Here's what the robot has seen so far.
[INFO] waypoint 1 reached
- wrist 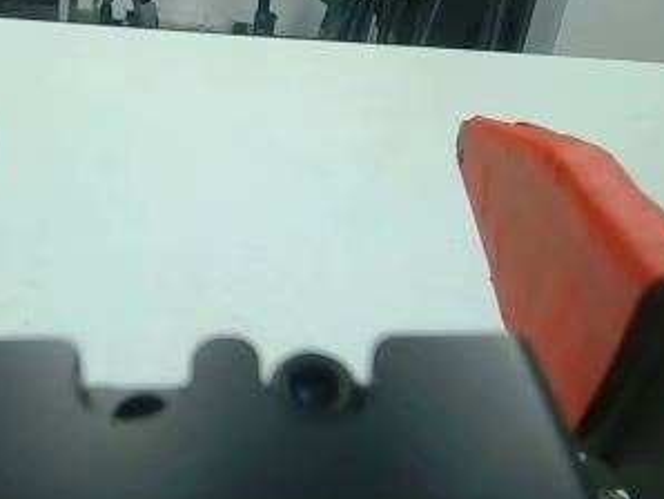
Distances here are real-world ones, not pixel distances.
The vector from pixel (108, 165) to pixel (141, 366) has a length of 6.5in.
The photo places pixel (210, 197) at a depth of 12.8in.
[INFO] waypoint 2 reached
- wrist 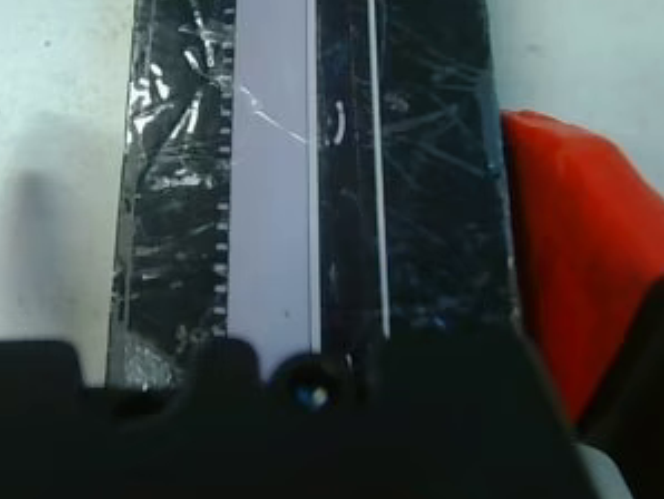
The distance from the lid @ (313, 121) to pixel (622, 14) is 2.7in.
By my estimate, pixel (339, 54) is 3.9in from the camera.
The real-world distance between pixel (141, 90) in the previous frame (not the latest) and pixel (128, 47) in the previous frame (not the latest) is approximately 5.4in.
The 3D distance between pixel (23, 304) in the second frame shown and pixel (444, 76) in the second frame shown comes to 3.3in.
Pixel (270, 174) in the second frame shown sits 3.7in from the camera.
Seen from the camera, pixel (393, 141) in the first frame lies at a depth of 17.5in.
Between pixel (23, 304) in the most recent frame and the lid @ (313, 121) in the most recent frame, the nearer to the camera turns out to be the lid @ (313, 121) in the most recent frame.
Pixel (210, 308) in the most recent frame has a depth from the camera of 3.5in.
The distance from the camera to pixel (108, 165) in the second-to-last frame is 13.4in.
